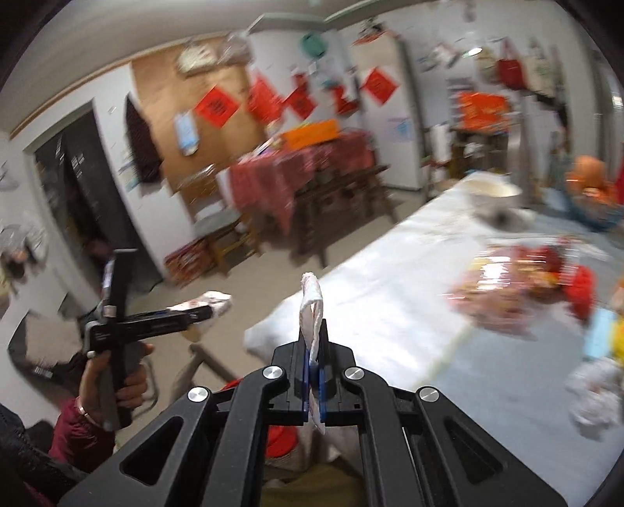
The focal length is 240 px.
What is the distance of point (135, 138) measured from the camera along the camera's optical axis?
1.232 meters

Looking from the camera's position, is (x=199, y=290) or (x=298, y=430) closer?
(x=298, y=430)

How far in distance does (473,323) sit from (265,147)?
186.9cm

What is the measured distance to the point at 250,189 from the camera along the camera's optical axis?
1.628 metres

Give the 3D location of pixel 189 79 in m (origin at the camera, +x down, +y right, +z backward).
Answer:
(-1.582, -1.060, -1.368)

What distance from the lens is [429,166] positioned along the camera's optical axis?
6.004 feet

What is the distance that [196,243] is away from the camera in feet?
6.031

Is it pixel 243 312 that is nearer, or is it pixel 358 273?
pixel 358 273

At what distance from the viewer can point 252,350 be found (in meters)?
0.296

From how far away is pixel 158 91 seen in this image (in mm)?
1248

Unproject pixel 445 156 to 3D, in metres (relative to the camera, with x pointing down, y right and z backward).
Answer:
(-0.910, 1.107, -1.648)

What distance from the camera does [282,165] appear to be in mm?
1320

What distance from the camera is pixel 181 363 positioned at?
1113mm

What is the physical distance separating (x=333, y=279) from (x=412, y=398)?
0.258 metres

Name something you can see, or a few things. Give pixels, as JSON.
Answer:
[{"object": "thin crumpled white wrapper", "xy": [312, 307]}]

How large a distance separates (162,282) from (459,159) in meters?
2.927

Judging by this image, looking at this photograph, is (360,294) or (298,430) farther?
(298,430)

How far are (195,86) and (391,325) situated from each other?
7.453 feet
